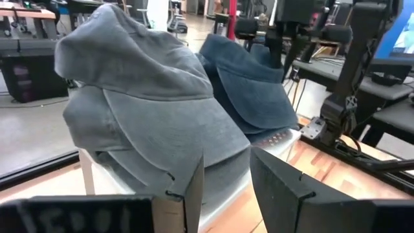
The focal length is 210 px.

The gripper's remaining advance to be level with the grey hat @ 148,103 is 10 cm.
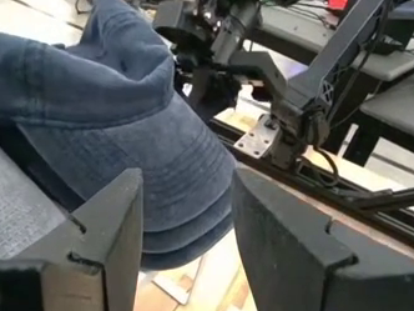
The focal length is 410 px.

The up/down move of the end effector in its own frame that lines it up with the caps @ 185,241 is 12 cm down.
